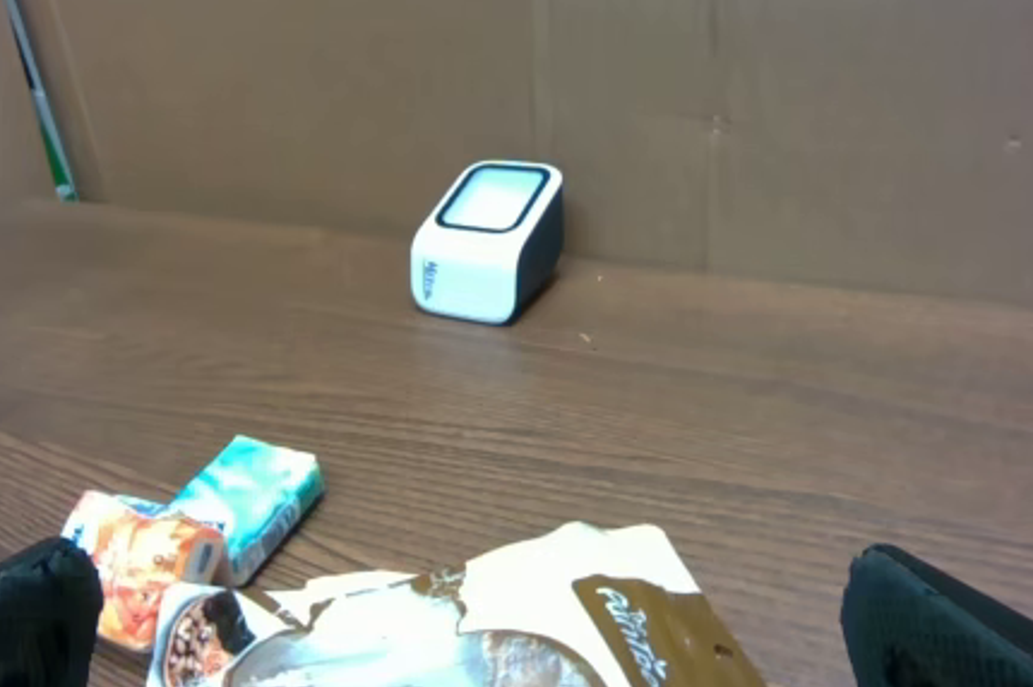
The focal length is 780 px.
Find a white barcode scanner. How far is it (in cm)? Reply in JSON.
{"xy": [488, 243], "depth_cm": 56.3}
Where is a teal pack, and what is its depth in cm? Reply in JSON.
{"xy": [248, 500], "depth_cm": 36.9}
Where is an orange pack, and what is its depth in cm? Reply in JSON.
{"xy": [142, 565], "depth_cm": 31.7}
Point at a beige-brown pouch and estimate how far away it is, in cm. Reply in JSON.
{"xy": [616, 623], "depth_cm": 28.5}
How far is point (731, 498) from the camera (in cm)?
38.3
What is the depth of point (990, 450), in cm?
39.9
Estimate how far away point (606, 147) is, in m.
0.634
